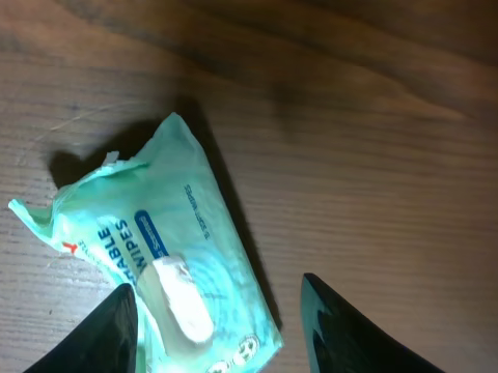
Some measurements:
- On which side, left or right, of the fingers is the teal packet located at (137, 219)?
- The answer is left.
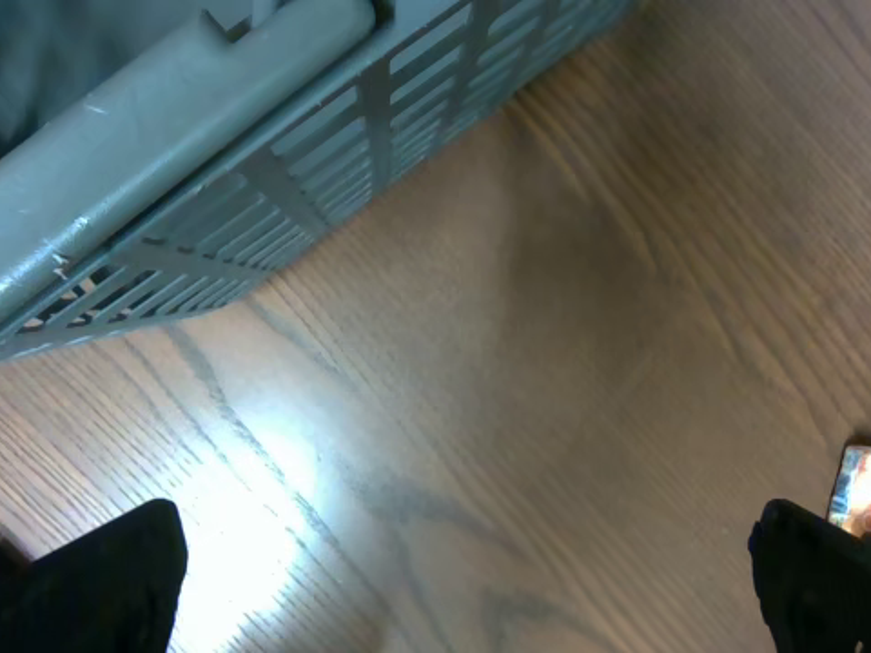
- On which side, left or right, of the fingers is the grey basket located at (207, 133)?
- The answer is left.
